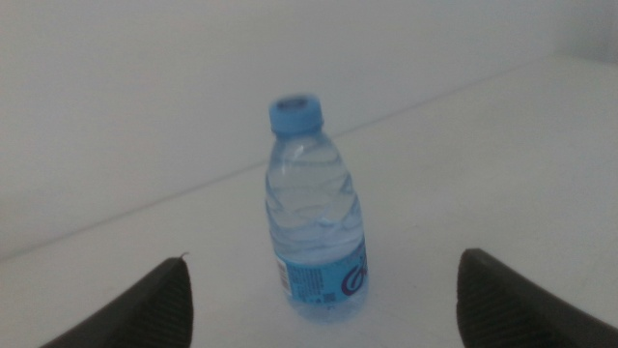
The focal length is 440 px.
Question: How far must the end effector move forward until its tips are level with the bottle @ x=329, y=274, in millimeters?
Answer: ~146 millimeters

